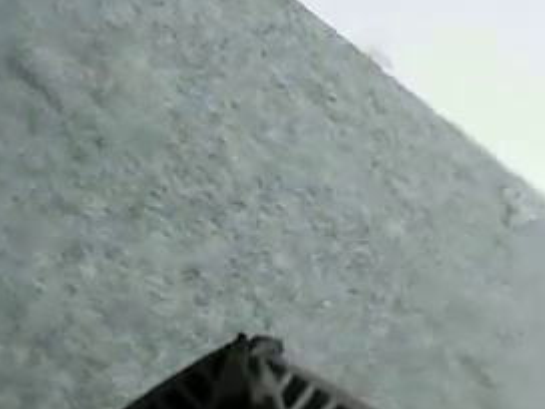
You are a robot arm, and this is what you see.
Between the surface at 367,127 and the surface at 327,257, what's the distance? Give it in inches.
=> 3.9 in
the depth at the surface at 335,401? Give it in inches.
=> 4.5 in
Distance from camera: which is greater, the surface at 463,397 or the surface at 489,81?
=> the surface at 489,81
Based on this photo, what's the distance between the surface at 463,397 and the surface at 335,401? Give it in inches.
=> 8.5 in
More than 20 in between the camera and the surface at 367,127? (Y/N)
=> N
Which is closer: the surface at 199,265, the surface at 327,257?
=> the surface at 199,265
What's the straight distance from the surface at 101,115 over to the surface at 199,265? Give it in inches.
=> 2.4 in
Compute the depth of the surface at 101,115 in camera coordinates. Give it in inches.
=> 11.7 in
